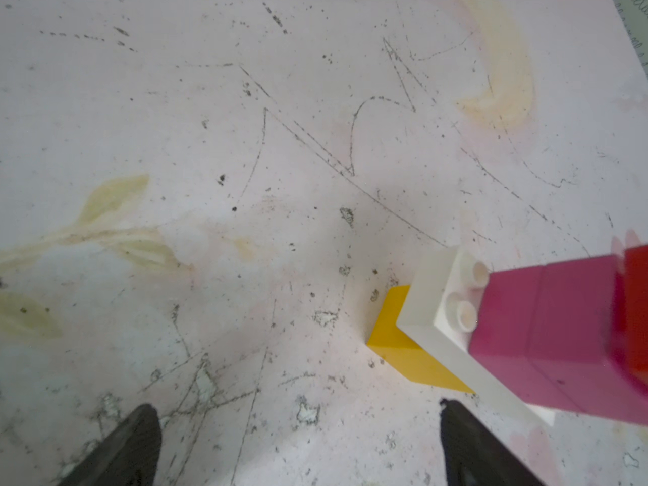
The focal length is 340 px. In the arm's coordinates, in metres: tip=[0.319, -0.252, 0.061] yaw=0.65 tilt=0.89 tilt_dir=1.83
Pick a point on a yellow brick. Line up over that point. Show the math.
Yellow brick: pixel (388, 342)
Where the gripper would land: (251, 403)
Error right in the picture ≈ 0.057 m
Error up in the picture ≈ 0.022 m
Picture right, in the arm's axes = (cos(yaw), sin(yaw)) = (cos(0.65), sin(0.65)) = (0.796, 0.605)
Picture up, in the arm's axes = (-sin(yaw), cos(yaw)) = (-0.605, 0.796)
Move = error right × picture right + error up × picture up = 0.057 × (0.796, 0.605) + 0.022 × (-0.605, 0.796) = (0.032, 0.052) m
Goal = tip + move = (0.319, -0.252) + (0.032, 0.052) = (0.351, -0.200) m
Length of the move = √(0.032² + 0.052²) = 0.061 m
Lined up before the move (within 0.02 m)? 0.061 ≥ 0.02, so no
